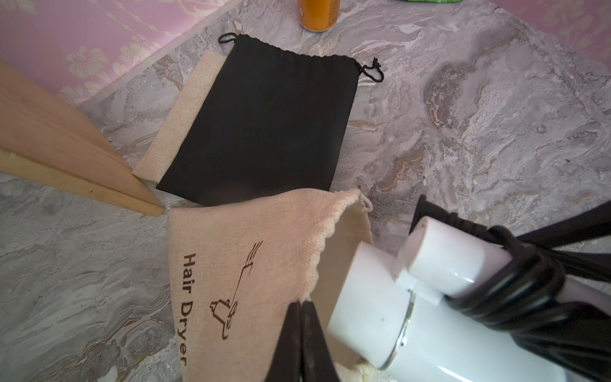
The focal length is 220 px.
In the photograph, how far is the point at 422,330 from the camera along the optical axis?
121 millimetres

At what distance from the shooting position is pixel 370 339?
0.418ft

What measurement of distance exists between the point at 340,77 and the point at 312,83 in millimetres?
39

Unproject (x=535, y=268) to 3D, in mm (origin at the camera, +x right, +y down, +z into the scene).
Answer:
(101, 32, 98)

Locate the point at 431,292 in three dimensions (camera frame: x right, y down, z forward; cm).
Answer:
(7.0, 5.3, 12.3)

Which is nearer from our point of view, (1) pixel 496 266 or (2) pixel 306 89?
(1) pixel 496 266

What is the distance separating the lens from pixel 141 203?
9.50 inches

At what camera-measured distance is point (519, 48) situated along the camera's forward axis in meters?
0.340

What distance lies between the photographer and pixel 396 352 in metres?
0.124

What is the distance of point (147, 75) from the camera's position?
0.341 metres

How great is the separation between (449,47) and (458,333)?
15.23 inches

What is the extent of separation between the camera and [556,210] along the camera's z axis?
0.273 m

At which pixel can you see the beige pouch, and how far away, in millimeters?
[228,250], 201 millimeters

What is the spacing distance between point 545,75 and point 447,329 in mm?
414

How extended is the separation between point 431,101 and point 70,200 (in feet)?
1.691

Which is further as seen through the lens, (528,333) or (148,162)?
(148,162)

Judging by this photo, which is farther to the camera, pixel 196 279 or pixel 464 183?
pixel 464 183

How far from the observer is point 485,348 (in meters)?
0.116
